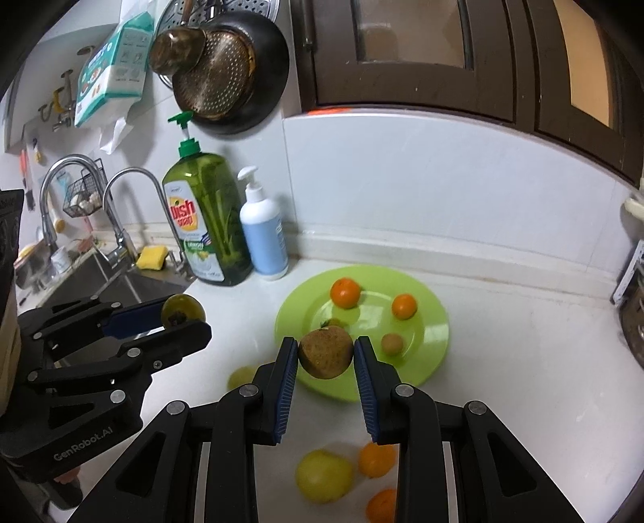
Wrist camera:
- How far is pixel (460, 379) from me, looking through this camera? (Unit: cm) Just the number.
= 24.0
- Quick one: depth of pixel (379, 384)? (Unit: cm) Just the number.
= 8.1
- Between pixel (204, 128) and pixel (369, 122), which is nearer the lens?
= pixel (369, 122)
